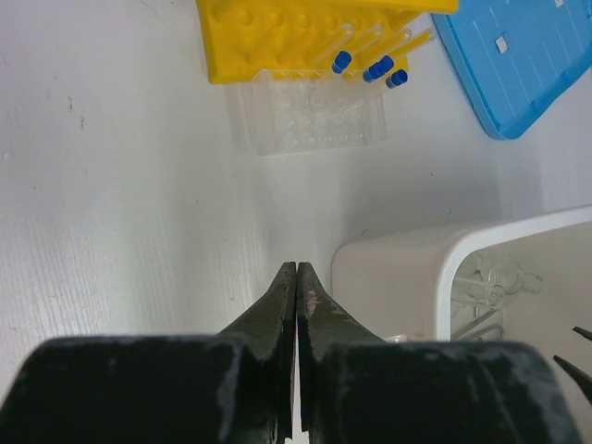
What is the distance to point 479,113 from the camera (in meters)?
0.484

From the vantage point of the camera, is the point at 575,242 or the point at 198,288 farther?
the point at 575,242

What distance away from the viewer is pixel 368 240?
397 millimetres

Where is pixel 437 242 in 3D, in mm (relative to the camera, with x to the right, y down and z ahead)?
(114, 18, 302)

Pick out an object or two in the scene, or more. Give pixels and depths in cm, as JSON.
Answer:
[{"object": "bare table", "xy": [120, 185], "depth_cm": 30.8}, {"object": "yellow rack", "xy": [277, 37], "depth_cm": 35.1}]

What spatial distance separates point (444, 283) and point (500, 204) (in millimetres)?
350

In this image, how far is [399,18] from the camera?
0.396m

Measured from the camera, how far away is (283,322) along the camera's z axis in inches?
3.51

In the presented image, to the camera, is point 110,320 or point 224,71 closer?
point 110,320

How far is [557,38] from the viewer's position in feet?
1.802

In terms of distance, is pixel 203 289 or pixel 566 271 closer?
pixel 203 289

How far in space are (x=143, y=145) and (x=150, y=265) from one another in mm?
106

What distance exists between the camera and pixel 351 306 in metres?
0.367

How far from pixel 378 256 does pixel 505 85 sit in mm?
355

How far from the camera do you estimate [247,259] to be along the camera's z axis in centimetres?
35.8

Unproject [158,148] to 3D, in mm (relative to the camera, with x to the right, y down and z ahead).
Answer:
(-128, -65, 321)

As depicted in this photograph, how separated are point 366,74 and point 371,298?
0.672ft

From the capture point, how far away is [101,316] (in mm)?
304
